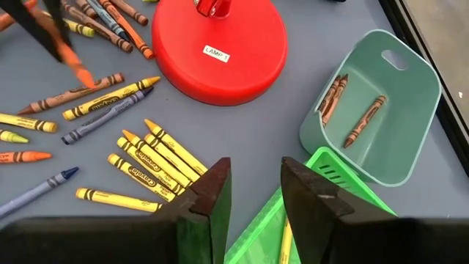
Would telling the robot to swing its gripper rightward in the camera frame send it away from it or toward it, with respect to the blue-grey crayon at column 98, row 121?
(1) toward it
(2) away from it
-> (2) away from it
Would turning the camera right reduce the error in centring the blue-grey crayon at column 98, row 121?
(1) yes
(2) no
-> (2) no
